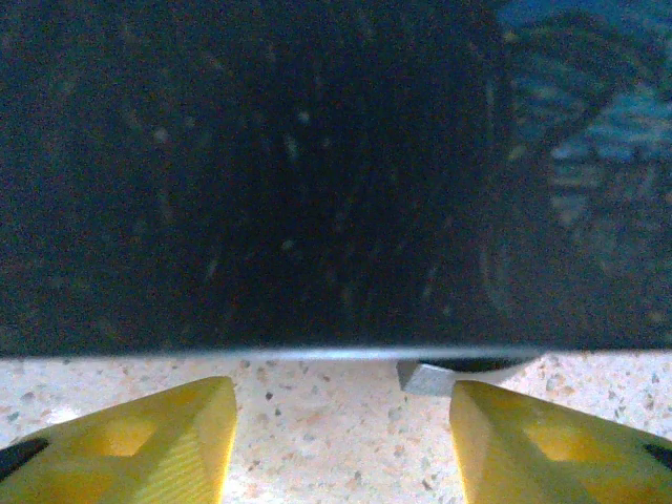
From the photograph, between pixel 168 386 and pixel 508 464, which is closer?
pixel 508 464

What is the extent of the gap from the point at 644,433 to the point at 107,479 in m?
0.083

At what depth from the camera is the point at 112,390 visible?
10.9cm

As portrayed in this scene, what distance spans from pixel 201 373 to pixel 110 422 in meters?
0.041

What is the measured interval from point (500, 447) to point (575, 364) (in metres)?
0.070

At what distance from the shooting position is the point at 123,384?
0.109 metres

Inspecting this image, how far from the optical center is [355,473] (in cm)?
11.7

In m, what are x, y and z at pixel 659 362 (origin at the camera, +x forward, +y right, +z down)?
(0.123, 0.098, 0.034)

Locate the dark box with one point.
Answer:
(263, 179)

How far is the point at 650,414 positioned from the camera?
0.124 meters

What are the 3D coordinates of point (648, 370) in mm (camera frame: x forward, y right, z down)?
(122, 95, 36)

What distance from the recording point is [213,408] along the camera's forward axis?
0.260 ft

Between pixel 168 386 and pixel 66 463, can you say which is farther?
pixel 168 386

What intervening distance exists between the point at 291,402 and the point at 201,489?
0.042 metres

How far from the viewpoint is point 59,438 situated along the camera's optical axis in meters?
0.064

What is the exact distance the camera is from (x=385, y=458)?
117 millimetres

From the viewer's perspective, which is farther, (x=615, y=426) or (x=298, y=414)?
(x=298, y=414)

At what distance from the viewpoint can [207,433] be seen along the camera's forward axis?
7.6cm
